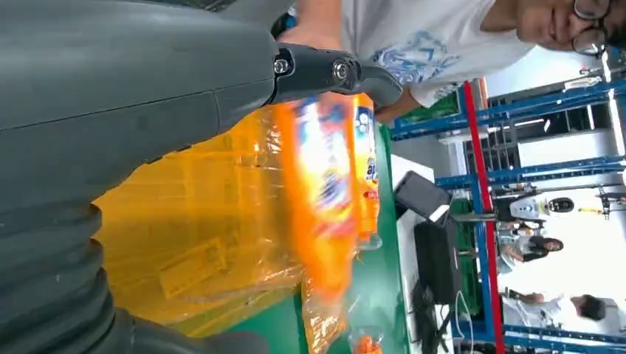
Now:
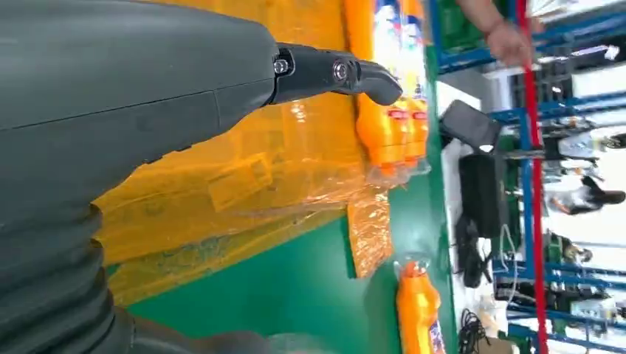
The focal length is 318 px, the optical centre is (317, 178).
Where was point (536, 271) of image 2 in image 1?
[495, 333]
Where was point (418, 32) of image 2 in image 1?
[369, 119]
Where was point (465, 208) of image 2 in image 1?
[421, 275]
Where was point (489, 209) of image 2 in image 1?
[443, 276]
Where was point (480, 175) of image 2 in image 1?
[433, 243]
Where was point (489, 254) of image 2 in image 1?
[446, 321]
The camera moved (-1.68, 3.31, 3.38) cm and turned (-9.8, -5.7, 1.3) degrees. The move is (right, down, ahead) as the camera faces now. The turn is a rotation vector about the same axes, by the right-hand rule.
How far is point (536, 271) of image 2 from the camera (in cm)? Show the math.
In image 1: (495, 333)
Lens distortion: small
Without the rotation = (495, 333) rotated by (9.8, 5.7, -1.3) degrees = (528, 273)
Parallax in x = 528 - 536 = -8 px, too small to triangulate
Depth: about 184.9 cm
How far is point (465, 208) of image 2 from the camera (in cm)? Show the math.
In image 1: (421, 275)
Lens distortion: small
Without the rotation = (421, 275) rotated by (9.8, 5.7, -1.3) degrees = (454, 218)
Parallax in x = 454 - 465 = -11 px
Pixels from centre = 454 - 317 = 137 px
Depth = (focal length * move right - pixels from centre * move ahead) / parallax = (318 * (-1.68) - 137 * 3.38) / (-11) = (-534.24 - 463.06) / (-11) = -997.3 / (-11) = 90.7 cm
